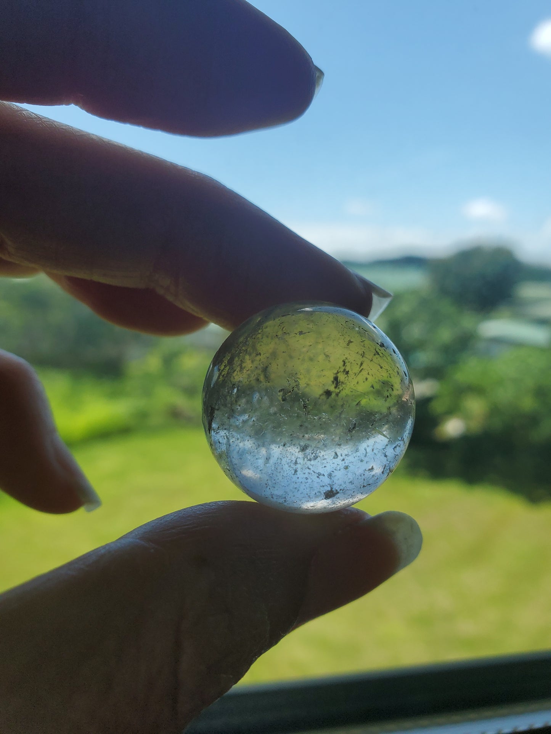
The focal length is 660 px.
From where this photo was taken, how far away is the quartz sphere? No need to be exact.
3 inches
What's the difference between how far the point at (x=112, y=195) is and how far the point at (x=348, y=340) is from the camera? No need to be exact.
1 inch
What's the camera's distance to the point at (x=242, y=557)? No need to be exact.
3 inches
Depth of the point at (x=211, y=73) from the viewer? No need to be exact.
4 inches
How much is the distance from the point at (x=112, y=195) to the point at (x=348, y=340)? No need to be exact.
2 inches
